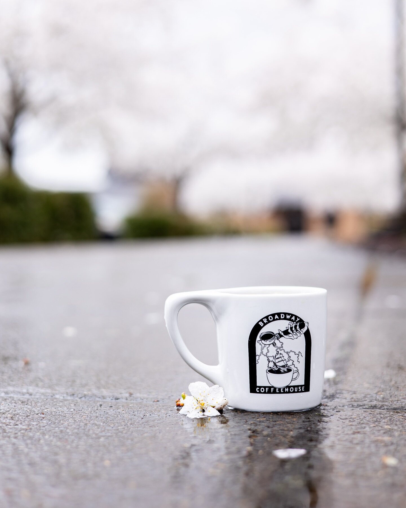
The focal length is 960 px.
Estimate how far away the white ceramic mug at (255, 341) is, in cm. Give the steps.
Edges: (165, 325), (326, 325)
True size ≈ 11.7 cm
Size in pixels = 326 − 165 = 161 px
Depth = focal length × true size / size in pixels = 960 × 11.7 / 161 = 69.8 cm
